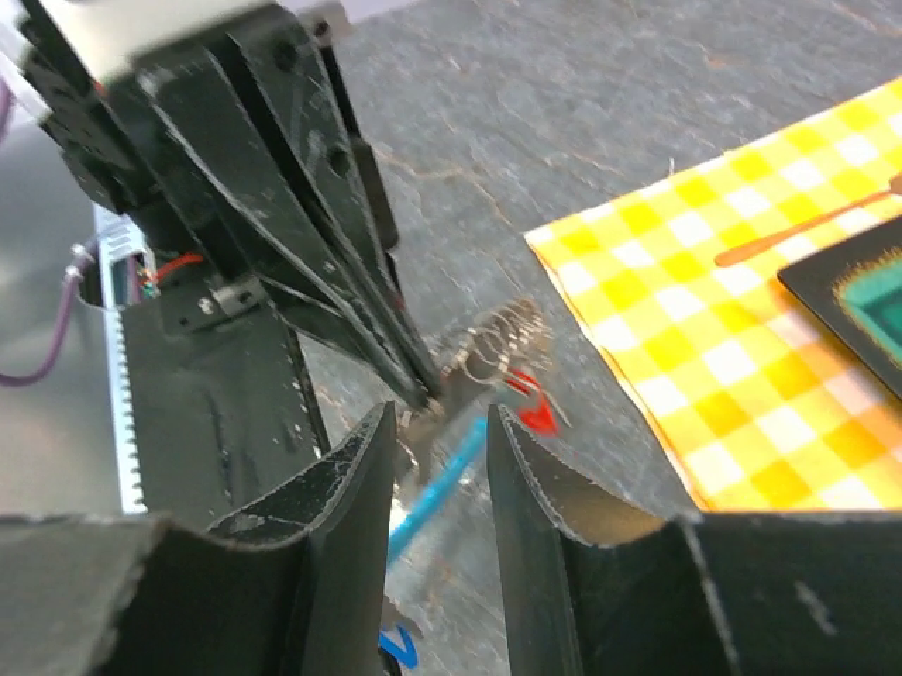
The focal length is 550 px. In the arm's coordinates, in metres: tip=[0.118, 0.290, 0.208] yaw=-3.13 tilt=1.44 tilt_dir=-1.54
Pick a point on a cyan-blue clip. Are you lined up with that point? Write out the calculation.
Cyan-blue clip: at (405, 654)
Where the gripper would land if lowered straight down: (482, 559)
Error right in the picture ~ -0.043 m
Error up in the picture ~ -0.047 m
Picture right, in the arm's axes = (cos(yaw), sin(yaw)) = (cos(-3.13), sin(-3.13)) = (-1.000, -0.012)
Picture up, in the arm's axes = (-sin(yaw), cos(yaw)) = (0.012, -1.000)
Move = error right * picture right + error up * picture up = -0.043 * (-1.000, -0.012) + (-0.047) * (0.012, -1.000) = (0.042, 0.048) m
Target = tip + move = (0.118, 0.290) + (0.042, 0.048) = (0.160, 0.338) m
Length of the move = sqrt(0.042**2 + 0.048**2) = 0.064 m
Lined up (within 0.02 m)? 0.064 >= 0.02, so no
